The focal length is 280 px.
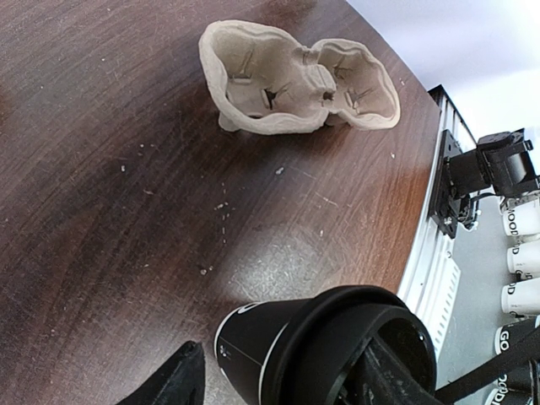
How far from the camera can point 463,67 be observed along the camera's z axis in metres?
0.417

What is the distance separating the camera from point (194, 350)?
0.091 metres

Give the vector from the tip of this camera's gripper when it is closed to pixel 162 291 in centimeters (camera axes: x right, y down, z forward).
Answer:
(-7.6, 0.0, 7.7)

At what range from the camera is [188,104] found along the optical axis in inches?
8.15

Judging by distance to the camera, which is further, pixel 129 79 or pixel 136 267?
pixel 129 79

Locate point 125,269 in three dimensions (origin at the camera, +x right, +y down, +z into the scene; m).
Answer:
(-0.097, 0.037, 0.161)

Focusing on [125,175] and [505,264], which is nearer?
[125,175]

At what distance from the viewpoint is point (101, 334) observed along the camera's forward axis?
14.4 cm

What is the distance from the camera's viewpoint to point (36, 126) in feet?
0.471

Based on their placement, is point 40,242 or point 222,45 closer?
point 40,242

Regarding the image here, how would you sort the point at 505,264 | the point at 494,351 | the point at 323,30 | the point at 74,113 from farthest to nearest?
the point at 505,264 → the point at 494,351 → the point at 323,30 → the point at 74,113

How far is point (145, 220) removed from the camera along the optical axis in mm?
175

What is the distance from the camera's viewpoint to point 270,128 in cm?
18.5

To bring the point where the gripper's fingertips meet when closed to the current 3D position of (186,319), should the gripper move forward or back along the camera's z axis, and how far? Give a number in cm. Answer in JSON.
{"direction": "forward", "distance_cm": 8.1}

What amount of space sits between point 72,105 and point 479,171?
46.7cm

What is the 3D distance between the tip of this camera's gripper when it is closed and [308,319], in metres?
0.018

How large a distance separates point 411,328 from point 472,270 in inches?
15.33

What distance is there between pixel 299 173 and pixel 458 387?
0.657ft

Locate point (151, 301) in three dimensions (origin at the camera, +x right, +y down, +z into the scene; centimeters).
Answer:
(-8.1, 5.8, 16.5)

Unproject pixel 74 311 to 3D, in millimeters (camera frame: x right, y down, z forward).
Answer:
(-126, 63, 138)

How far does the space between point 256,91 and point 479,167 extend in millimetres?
320

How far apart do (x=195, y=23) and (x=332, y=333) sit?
0.918 ft

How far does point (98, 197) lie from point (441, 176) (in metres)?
0.416

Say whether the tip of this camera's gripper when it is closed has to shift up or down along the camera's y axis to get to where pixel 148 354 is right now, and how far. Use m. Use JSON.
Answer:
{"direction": "down", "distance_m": 0.040}

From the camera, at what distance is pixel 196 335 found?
174 millimetres

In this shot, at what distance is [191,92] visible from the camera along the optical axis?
0.211 meters

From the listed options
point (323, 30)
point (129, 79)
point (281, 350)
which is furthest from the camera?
point (323, 30)
